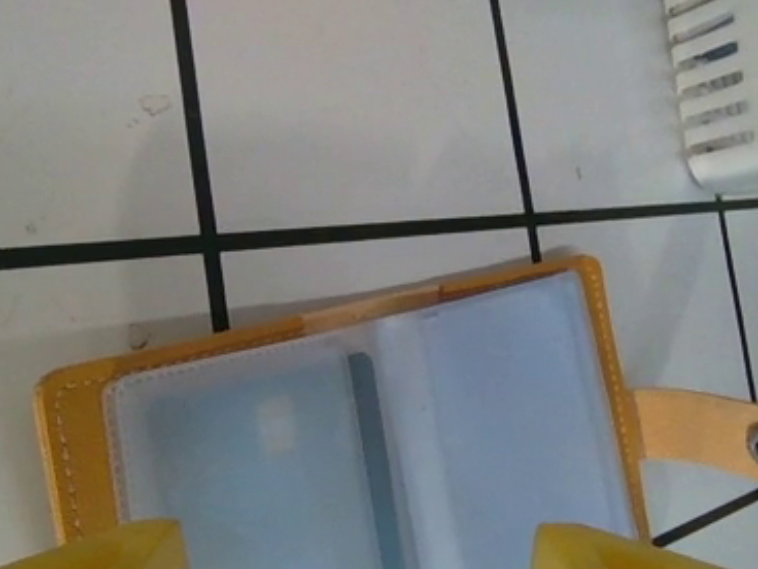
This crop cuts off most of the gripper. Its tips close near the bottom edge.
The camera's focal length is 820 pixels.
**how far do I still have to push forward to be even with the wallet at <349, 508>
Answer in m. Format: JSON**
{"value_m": 0.063}

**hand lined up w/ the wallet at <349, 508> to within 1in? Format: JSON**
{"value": false}

